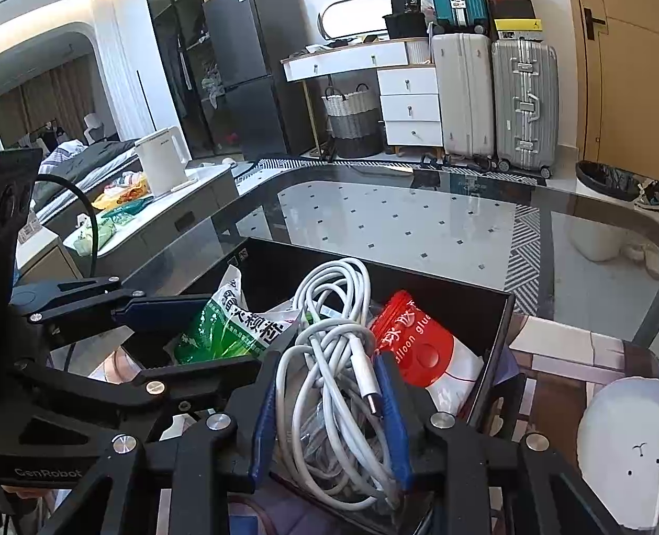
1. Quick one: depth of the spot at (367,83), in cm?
About 200.6 cm.
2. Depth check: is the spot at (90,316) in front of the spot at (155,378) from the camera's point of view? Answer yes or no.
No.
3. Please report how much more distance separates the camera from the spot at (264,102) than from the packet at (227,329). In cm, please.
About 186.9 cm.
